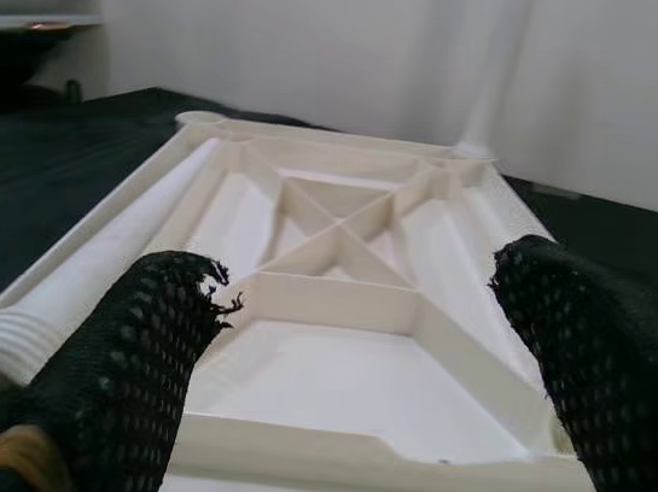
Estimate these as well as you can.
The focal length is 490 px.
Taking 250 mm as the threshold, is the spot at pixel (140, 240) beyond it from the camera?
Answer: yes
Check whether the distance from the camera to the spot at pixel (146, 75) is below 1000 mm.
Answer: yes
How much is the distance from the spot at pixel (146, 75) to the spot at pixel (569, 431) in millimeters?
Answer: The distance is about 870 mm.
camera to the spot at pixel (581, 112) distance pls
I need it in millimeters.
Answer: I'd say 559 mm.
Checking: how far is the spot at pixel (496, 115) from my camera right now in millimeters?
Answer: About 575 mm from the camera.
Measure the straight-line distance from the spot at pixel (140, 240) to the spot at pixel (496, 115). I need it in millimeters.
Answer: Best guess: 437 mm.
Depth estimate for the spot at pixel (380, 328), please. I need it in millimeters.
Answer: 315 mm.
